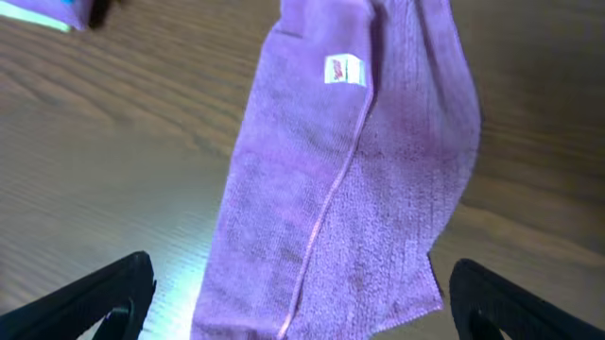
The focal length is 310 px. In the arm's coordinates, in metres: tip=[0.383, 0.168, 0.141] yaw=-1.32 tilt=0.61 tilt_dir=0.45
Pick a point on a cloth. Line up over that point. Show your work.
Cloth: pixel (355, 152)
Spot straight below the gripper: (326, 244)
Gap right in the image ≈ 0.025 m
Gap up in the image ≈ 0.072 m
Image right, in the arm's axes = (cos(yaw), sin(yaw)) = (cos(-1.32), sin(-1.32)) = (0.248, -0.969)
Image up, in the arm's axes = (-sin(yaw), cos(yaw)) = (0.969, 0.248)
Move = gap right * image right + gap up * image up = 0.025 * (0.248, -0.969) + 0.072 * (0.969, 0.248) = (0.076, -0.006) m
Target = tip + move = (0.383, 0.168) + (0.076, -0.006) = (0.459, 0.162) m
Length of the move = sqrt(0.076^2 + (-0.006)^2) = 0.076 m
Lined up before the move (within 0.02 m)? 0.076 >= 0.02, so no
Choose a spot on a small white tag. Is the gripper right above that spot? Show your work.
Small white tag: pixel (345, 67)
Spot straight below the gripper: (326, 244)
Gap right in the image ≈ 0.018 m
Gap up in the image ≈ 0.143 m
Image right, in the arm's axes = (cos(yaw), sin(yaw)) = (cos(-1.32), sin(-1.32)) = (0.248, -0.969)
Image up, in the arm's axes = (-sin(yaw), cos(yaw)) = (0.969, 0.248)
Move = gap right * image right + gap up * image up = 0.018 * (0.248, -0.969) + 0.143 * (0.969, 0.248) = (0.143, 0.018) m
Target = tip + move = (0.383, 0.168) + (0.143, 0.018) = (0.526, 0.186) m
Length of the move = sqrt(0.143^2 + 0.018^2) = 0.144 m
Lined up (within 0.02 m)? 0.144 >= 0.02, so no
